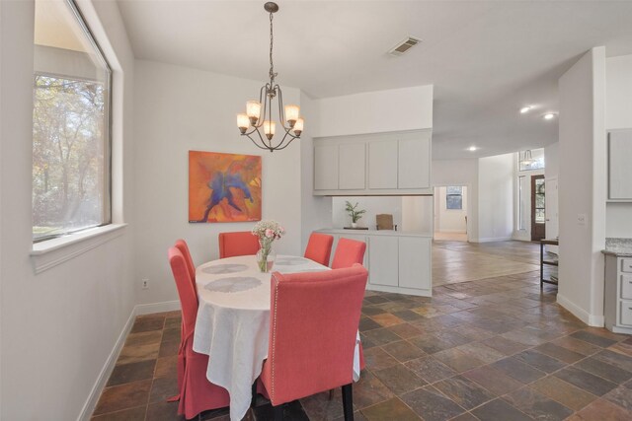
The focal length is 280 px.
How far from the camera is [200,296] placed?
65.4 inches

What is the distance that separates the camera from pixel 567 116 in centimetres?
344

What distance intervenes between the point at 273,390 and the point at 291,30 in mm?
2948

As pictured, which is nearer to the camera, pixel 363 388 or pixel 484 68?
pixel 363 388

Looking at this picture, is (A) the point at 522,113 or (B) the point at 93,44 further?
(A) the point at 522,113

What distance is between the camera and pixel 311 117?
4508 mm

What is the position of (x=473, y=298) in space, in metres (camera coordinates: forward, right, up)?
(3.91, 2.17, -1.21)

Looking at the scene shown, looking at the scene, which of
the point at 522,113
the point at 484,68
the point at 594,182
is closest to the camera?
the point at 594,182

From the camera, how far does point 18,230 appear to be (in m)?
1.04

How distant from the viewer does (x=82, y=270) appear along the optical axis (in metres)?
1.67

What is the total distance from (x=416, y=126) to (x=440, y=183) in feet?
21.2

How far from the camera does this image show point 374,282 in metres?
4.27

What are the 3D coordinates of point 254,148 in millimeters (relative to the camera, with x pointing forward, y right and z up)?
(3826, -833, 840)

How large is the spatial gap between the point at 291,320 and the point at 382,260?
10.4 ft

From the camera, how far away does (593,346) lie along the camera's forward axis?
2.57 m

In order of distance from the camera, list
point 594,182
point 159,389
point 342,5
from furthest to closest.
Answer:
1. point 594,182
2. point 342,5
3. point 159,389

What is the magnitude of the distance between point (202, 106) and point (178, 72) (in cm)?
47

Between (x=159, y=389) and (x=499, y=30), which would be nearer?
(x=159, y=389)

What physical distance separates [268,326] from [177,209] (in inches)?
98.1

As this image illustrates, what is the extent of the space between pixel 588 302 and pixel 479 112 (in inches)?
136

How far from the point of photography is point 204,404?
170cm

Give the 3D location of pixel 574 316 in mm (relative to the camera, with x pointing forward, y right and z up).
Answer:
(3242, 2955, -1220)

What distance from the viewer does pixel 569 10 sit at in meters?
2.44
